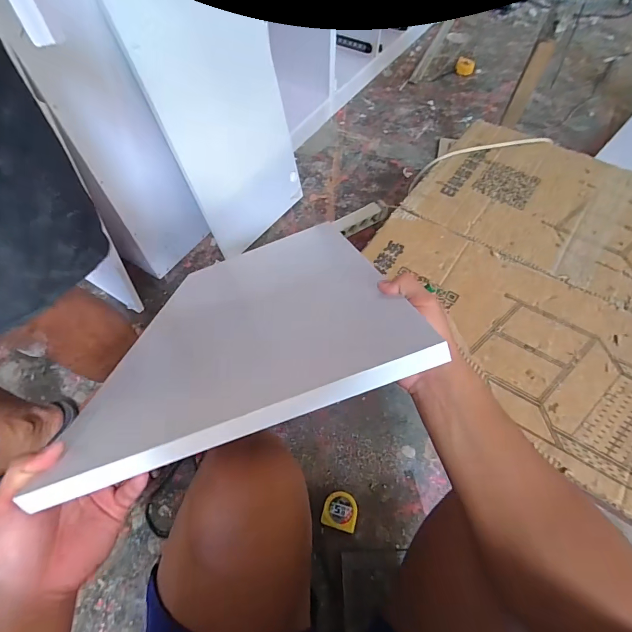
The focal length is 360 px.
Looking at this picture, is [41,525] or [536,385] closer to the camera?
[41,525]

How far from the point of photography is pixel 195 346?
0.866 metres

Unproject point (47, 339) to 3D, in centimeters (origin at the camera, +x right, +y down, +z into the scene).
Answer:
(-36.1, 3.2, 48.9)

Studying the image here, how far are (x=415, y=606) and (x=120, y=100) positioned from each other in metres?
0.944

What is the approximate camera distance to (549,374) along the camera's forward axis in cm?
47.6

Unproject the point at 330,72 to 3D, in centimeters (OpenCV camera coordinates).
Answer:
(5.2, -89.2, 133.4)

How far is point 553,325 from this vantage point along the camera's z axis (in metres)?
0.505

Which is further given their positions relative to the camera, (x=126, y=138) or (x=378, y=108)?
(x=378, y=108)

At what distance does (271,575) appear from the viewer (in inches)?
13.35

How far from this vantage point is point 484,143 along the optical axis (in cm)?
71.6

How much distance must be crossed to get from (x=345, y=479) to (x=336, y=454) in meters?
0.053

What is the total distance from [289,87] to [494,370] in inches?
46.72

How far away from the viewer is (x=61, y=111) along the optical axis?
638 mm

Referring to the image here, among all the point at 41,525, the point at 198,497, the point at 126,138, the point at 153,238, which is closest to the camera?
the point at 41,525

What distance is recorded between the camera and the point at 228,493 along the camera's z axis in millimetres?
360

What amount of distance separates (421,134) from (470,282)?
1091mm

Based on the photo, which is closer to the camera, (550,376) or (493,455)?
(493,455)

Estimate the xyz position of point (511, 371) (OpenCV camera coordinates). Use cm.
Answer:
(26.0, 7.4, 48.5)

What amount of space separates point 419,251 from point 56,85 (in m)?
0.670

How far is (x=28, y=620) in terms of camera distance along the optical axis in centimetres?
27.9

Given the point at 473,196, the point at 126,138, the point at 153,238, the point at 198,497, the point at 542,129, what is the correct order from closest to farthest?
the point at 198,497, the point at 473,196, the point at 126,138, the point at 153,238, the point at 542,129

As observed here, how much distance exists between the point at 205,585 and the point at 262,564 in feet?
0.174

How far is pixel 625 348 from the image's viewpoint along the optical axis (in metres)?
0.490
